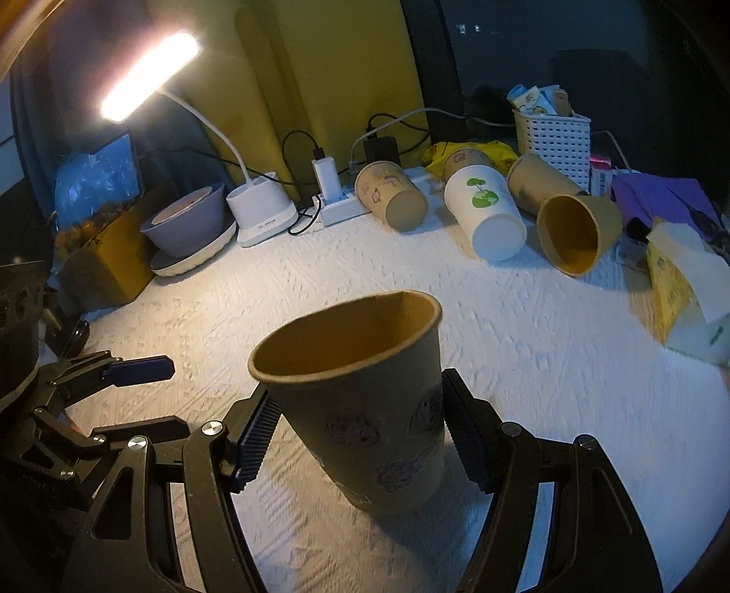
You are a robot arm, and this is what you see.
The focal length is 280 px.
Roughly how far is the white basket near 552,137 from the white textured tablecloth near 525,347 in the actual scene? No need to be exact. About 28 cm.
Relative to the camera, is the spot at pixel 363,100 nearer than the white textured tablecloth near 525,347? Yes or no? No.
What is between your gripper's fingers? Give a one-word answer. Cup
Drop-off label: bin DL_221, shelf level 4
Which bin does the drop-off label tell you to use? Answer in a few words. Bin DL_221
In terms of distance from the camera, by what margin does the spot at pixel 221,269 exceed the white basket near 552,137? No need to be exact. About 11 cm.
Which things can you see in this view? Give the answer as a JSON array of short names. ["brown paper cups", "white cup with green print", "desk lamp", "power strip", "bowl", "white basket", "yellow curtain", "cables", "purple item", "gripper"]
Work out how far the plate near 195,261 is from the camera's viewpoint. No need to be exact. About 36 cm.
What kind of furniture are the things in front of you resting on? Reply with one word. Table
